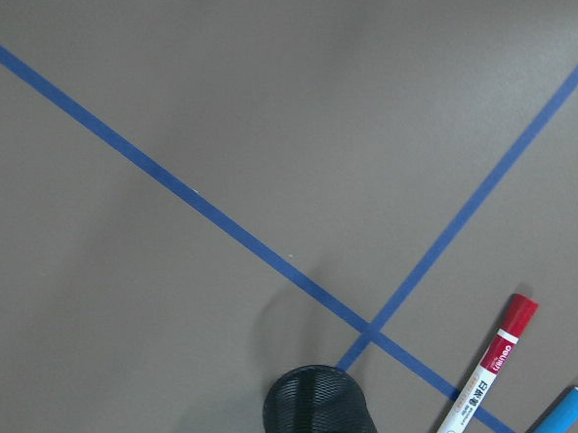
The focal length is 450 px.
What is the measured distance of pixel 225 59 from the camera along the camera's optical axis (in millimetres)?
317

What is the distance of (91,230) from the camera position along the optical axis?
32.6 cm

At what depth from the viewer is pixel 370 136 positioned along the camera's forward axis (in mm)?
332

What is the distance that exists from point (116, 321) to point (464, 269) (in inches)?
10.52

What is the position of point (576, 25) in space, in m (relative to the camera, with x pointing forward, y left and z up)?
(0.332, -0.209, 0.139)

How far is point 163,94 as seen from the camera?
31.7cm

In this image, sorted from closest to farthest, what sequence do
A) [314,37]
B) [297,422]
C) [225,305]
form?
1. [297,422]
2. [314,37]
3. [225,305]

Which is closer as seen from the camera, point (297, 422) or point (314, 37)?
point (297, 422)

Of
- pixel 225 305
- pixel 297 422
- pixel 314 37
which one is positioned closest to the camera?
pixel 297 422

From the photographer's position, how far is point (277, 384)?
346 millimetres

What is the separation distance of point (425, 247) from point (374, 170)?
7.1cm

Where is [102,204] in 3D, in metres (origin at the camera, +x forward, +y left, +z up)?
(0.325, 0.135, 0.009)

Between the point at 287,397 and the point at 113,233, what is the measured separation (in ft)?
0.570

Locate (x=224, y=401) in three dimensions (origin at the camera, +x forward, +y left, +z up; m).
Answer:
(0.351, 0.051, -0.145)

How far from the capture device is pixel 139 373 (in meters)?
0.343

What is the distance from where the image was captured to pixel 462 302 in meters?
0.354

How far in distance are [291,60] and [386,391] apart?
10.37 inches

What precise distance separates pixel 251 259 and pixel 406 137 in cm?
14.6

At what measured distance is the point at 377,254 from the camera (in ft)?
1.128

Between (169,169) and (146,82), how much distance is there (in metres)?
0.062

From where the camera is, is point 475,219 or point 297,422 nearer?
point 297,422

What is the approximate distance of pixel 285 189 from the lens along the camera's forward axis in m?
0.332
